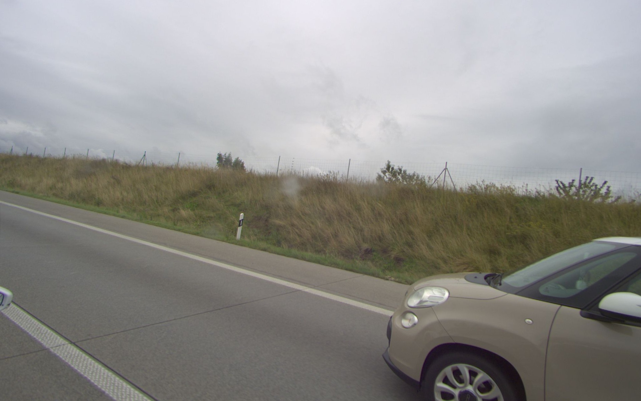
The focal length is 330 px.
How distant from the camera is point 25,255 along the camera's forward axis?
593 centimetres

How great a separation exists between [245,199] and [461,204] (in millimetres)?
11466

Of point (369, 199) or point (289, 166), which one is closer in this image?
point (369, 199)

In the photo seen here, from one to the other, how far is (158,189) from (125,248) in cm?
1621

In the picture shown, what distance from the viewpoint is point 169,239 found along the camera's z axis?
10.4 meters

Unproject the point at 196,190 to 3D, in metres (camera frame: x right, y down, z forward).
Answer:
(-8.15, -1.19, 21.42)

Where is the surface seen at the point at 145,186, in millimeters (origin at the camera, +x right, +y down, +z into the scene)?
(-12774, -1587, 23776)

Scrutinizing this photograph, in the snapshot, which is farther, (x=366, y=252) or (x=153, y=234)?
(x=366, y=252)

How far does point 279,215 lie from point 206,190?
7288 mm

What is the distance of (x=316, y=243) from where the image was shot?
1388 centimetres

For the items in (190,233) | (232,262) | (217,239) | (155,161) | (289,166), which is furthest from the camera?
(155,161)

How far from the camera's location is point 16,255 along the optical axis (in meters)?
5.89

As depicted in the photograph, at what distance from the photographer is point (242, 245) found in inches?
440

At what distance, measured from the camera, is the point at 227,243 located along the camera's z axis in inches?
440

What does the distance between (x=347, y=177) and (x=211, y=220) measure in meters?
7.80

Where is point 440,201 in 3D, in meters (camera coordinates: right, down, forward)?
(5.27, -0.36, 14.61)

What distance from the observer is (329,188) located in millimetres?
17837

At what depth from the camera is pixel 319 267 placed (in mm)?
8954

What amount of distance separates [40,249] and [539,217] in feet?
49.0

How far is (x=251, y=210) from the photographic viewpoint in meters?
18.0

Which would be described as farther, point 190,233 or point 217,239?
point 190,233

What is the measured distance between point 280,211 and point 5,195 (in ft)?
52.8

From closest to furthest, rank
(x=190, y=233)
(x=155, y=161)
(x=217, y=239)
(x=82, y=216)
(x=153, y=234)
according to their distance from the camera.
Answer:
1. (x=153, y=234)
2. (x=217, y=239)
3. (x=190, y=233)
4. (x=82, y=216)
5. (x=155, y=161)
